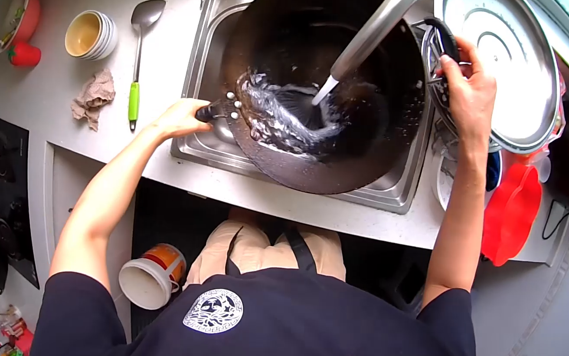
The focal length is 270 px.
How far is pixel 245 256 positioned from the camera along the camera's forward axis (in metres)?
0.485

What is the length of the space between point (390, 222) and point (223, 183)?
40.4cm

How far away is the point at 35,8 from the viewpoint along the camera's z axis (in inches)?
16.93

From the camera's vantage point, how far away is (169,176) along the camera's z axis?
0.589m

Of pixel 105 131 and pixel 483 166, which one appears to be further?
pixel 105 131

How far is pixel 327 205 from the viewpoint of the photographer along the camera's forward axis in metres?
0.598

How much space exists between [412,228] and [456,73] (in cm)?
43.9

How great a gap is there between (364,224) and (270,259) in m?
0.244

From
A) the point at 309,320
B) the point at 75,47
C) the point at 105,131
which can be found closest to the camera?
the point at 309,320

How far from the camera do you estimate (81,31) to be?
0.440m

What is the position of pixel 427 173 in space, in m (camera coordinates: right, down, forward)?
(0.343, -0.003, 0.573)

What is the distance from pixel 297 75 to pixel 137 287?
1372 mm

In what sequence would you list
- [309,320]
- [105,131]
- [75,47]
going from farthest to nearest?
[105,131], [75,47], [309,320]

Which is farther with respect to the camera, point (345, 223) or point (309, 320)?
point (345, 223)

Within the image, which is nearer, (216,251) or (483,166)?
(483,166)

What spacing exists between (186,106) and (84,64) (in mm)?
415

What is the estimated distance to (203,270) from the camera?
1.656ft

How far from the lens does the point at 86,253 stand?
238 millimetres

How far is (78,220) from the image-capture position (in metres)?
0.264

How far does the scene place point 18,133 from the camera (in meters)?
0.588

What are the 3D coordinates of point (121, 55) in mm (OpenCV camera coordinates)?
(-406, -310, 535)

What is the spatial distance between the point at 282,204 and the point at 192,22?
47.4 cm

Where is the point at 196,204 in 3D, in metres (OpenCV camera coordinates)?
(-0.564, 0.174, 1.653)
